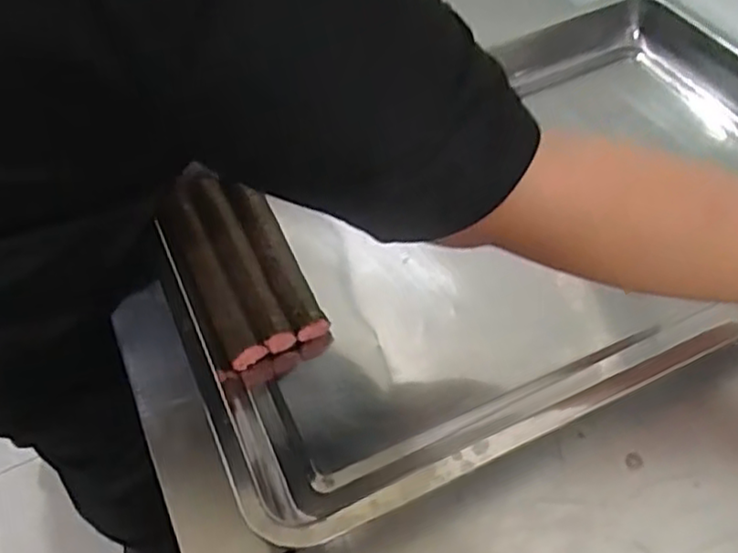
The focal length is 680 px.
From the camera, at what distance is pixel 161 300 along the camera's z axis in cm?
58.4

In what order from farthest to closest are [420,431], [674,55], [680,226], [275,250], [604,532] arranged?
[674,55] > [275,250] > [420,431] > [604,532] > [680,226]

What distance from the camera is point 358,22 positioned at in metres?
0.35

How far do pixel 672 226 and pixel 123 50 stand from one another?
0.969 ft

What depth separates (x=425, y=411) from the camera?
1.657ft

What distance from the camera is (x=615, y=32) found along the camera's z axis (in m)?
0.72

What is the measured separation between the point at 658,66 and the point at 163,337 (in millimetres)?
588

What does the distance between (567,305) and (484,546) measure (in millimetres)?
193

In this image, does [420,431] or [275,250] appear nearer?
[420,431]

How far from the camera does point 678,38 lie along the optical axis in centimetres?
73.3

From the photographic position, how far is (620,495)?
0.46 m

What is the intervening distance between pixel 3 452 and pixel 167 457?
105.3cm

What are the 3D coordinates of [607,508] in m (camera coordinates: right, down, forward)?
(0.158, 0.154, 0.453)

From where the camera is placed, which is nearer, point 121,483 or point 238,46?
point 238,46

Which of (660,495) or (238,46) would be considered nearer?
(238,46)

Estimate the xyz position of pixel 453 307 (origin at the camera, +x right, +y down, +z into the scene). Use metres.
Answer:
(0.068, 0.026, 0.554)

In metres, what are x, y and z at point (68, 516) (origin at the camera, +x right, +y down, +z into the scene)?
(-0.594, 0.477, 1.358)

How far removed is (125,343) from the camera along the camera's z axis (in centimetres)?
57.6

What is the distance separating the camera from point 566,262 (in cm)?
39.3

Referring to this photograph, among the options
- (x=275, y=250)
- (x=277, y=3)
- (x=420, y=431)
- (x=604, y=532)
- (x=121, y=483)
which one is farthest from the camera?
(x=121, y=483)

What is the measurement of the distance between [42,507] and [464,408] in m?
1.17

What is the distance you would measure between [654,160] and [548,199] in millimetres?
56

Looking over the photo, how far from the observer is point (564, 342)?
524 mm
